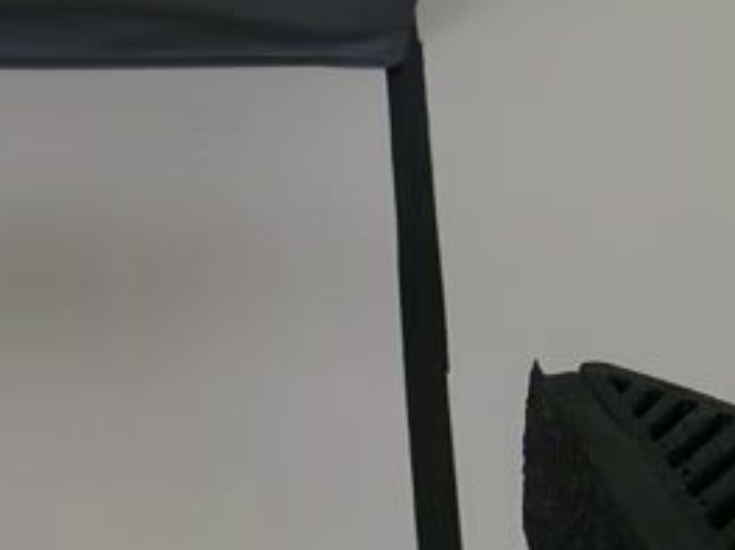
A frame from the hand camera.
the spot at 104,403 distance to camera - 0.45 m.
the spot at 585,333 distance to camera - 0.50 m.
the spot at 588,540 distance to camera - 0.10 m.
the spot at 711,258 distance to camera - 0.53 m.
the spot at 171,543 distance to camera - 0.42 m.
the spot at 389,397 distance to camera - 0.47 m.
